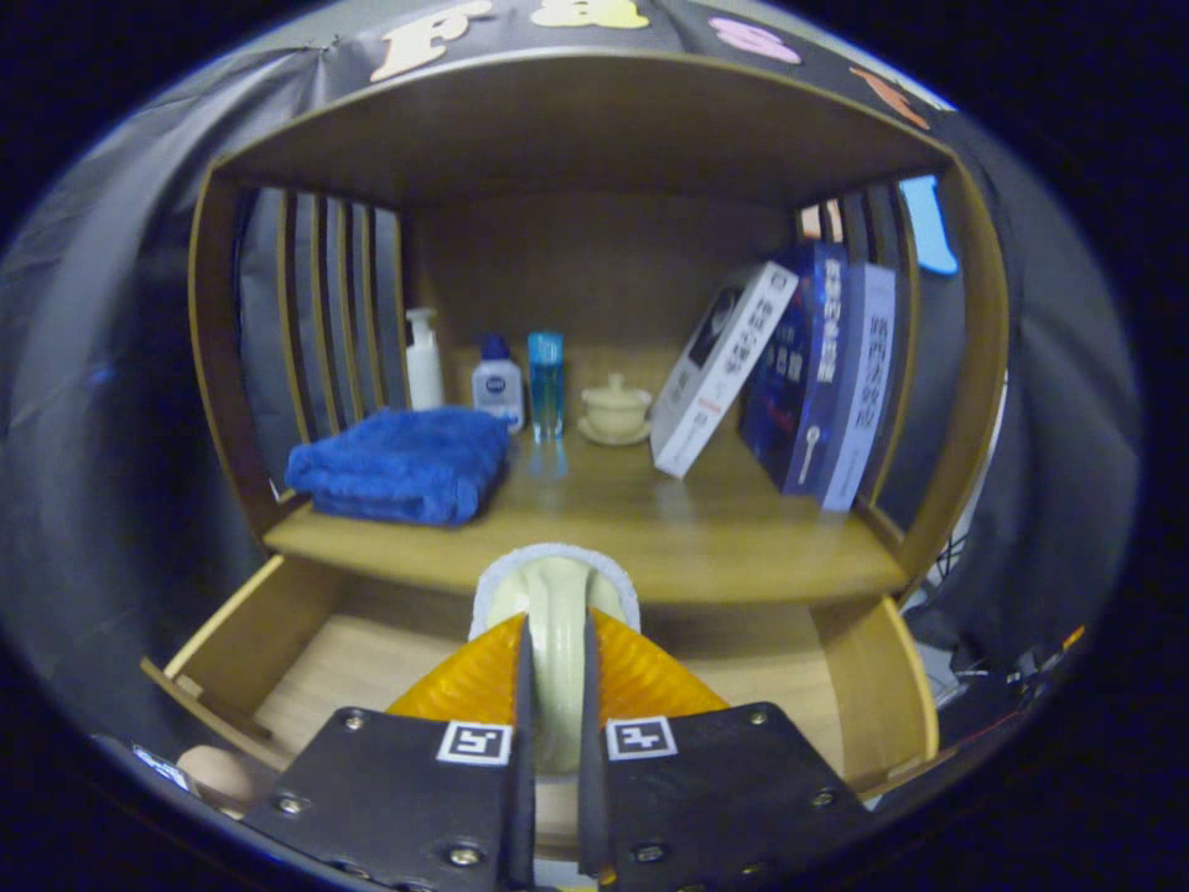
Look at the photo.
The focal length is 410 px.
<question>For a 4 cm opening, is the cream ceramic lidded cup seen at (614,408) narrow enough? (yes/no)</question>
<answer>No</answer>
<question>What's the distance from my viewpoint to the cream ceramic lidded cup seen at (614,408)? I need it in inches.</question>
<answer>16.9</answer>
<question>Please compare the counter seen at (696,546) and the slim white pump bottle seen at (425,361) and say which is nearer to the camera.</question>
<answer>counter</answer>
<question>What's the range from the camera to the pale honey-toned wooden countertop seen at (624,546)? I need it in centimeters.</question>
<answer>29.1</answer>
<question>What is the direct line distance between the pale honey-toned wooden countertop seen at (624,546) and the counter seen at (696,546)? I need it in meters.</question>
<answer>0.055</answer>
